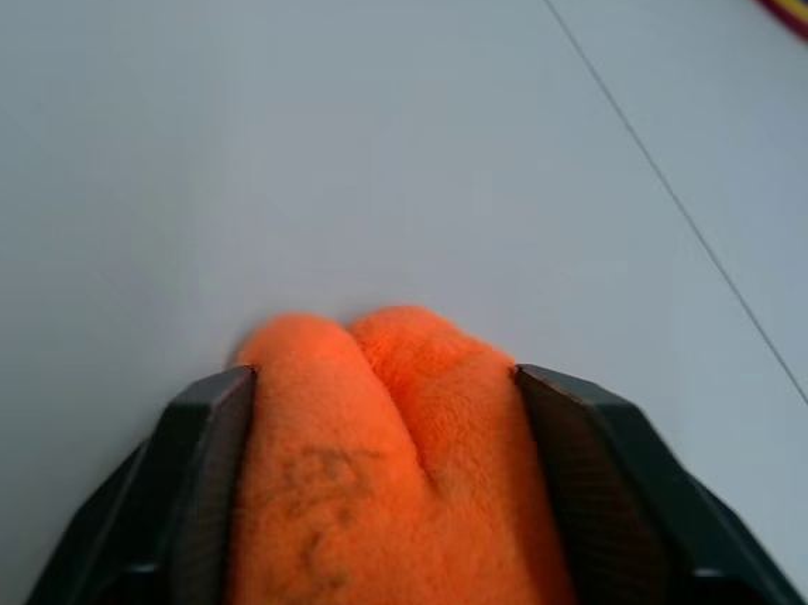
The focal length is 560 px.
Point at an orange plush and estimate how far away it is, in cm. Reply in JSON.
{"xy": [395, 536], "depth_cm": 7.2}
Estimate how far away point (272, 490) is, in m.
0.075
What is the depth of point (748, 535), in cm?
6.1
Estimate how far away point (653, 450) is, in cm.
6.6
